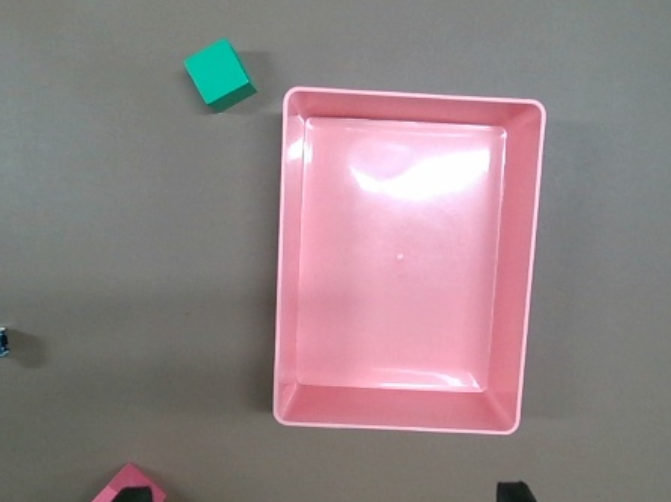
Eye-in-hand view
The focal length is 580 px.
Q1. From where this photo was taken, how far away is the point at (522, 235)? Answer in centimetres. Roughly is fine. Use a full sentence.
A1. Measured from the camera, the point at (522, 235) is 57 centimetres away.

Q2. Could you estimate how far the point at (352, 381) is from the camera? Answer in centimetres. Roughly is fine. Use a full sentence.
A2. From the look of it, the point at (352, 381) is 66 centimetres from the camera.

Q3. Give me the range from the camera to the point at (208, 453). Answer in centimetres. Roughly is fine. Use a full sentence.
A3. The point at (208, 453) sits 67 centimetres from the camera.

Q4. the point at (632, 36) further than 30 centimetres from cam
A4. Yes.

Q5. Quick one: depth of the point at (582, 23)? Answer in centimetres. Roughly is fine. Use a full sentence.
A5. From the lens, the point at (582, 23) is about 62 centimetres away.

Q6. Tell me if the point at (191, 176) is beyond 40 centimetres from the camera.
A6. Yes.

